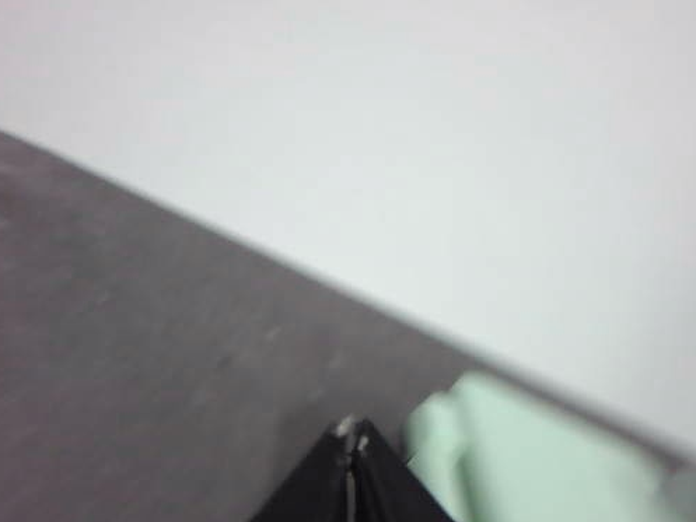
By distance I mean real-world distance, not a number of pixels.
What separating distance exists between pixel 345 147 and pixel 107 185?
263 millimetres

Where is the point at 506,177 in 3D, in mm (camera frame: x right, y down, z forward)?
(177, -94, 716)

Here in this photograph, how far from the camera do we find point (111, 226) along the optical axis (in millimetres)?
607

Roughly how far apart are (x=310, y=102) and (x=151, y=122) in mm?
172

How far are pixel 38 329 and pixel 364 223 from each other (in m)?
0.399

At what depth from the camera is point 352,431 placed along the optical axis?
123 millimetres

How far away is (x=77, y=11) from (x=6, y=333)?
411 mm

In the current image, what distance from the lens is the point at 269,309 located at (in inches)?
23.61

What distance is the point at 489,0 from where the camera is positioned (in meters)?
0.662

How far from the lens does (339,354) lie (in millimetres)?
580

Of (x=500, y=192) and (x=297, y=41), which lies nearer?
(x=297, y=41)

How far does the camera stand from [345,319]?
66.7 centimetres

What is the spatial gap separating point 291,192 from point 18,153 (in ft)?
0.928

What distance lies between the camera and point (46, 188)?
2.030 ft

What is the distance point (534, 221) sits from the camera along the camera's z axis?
0.731 meters

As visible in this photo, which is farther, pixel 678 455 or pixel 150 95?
pixel 678 455

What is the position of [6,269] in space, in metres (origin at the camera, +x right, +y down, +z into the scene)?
(-0.243, 0.006, 0.457)

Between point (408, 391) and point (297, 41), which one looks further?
point (297, 41)

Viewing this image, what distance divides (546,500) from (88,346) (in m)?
0.295

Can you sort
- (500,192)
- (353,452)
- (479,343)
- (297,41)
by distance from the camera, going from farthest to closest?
(479,343) > (500,192) > (297,41) > (353,452)

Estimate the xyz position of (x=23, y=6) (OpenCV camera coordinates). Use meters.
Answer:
(-0.329, -0.258, 0.663)

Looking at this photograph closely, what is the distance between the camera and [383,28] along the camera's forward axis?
67.0 cm

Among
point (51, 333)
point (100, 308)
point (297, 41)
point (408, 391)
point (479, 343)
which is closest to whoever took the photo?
point (51, 333)
